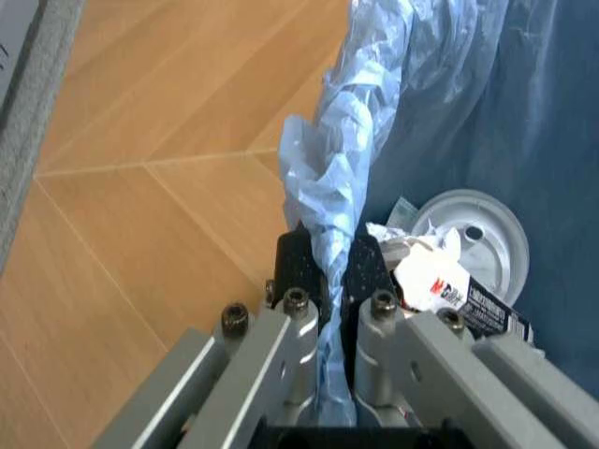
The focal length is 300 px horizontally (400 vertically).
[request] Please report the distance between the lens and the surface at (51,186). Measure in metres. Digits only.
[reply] 0.557
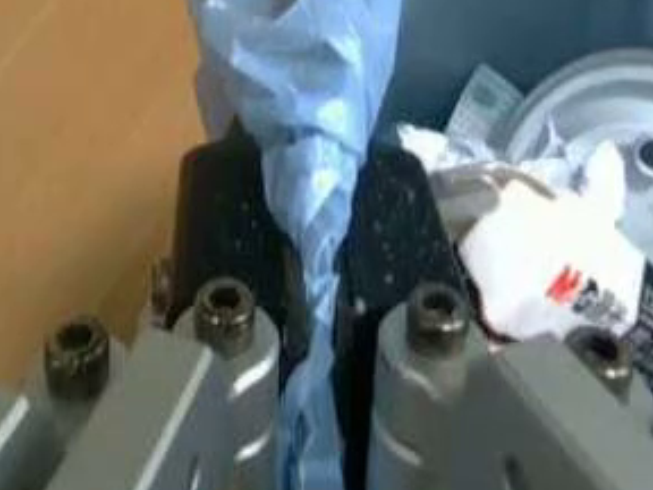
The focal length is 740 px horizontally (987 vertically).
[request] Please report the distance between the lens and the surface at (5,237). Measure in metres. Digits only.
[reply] 0.438
